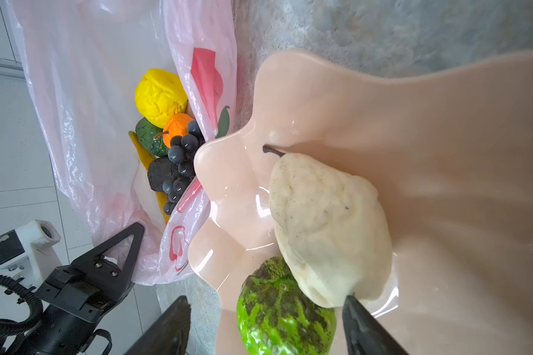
(1) fingers to the dark green fruit located at (286, 327) how far
I need it in mm. Answer in JSON.
Solution: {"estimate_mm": 35}
(2) My fingers vs the yellow lemon-like fruit located at (160, 98): how far apart, left to right (mm)? Answer in JSON. Positive means right.
Solution: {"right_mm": -135}
(3) Suppose you drive the end effector forward by 140 mm. Would you still come up short of the yellow lemon-like fruit located at (160, 98)? Answer in JSON.
Solution: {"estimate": true}
